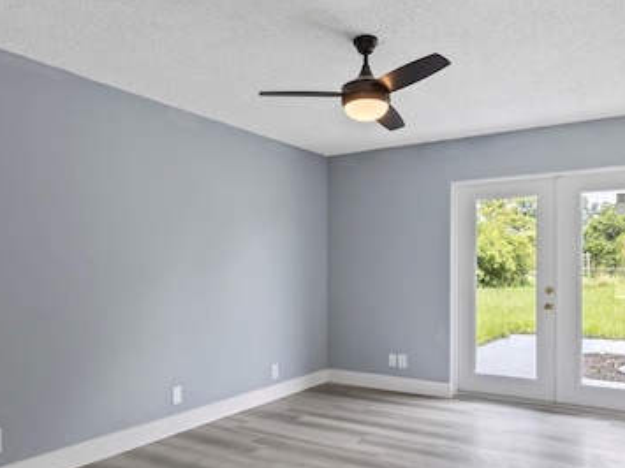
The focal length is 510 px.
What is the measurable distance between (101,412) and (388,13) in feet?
9.97

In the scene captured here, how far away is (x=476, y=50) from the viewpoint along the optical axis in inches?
117

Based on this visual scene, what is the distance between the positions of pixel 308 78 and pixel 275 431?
2.59 metres

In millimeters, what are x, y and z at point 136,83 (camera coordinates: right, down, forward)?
(-1177, -1005, 3663)

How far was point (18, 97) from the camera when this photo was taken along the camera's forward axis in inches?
127

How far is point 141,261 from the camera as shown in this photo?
151 inches

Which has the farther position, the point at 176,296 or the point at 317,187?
the point at 317,187

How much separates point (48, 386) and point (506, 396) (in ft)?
12.4

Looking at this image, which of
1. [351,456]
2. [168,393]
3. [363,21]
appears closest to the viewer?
[363,21]

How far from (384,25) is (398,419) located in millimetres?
2979

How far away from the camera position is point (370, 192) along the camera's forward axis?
18.0 feet

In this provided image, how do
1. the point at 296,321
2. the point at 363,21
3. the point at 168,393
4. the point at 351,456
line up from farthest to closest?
the point at 296,321 → the point at 168,393 → the point at 351,456 → the point at 363,21

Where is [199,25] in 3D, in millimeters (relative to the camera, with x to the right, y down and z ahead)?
(-570, -1067, 2795)

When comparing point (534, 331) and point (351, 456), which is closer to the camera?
point (351, 456)

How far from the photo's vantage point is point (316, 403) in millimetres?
4677

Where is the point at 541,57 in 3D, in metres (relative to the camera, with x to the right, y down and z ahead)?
(1.36, -1.04, 3.05)

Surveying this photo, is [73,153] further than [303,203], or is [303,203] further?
[303,203]

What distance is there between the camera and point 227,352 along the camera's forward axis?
14.7 feet

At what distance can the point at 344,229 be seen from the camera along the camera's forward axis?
5625 mm

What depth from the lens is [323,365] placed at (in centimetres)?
557

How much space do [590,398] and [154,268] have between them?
149 inches

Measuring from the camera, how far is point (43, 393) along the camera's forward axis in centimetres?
318

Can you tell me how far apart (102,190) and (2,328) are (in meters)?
1.08
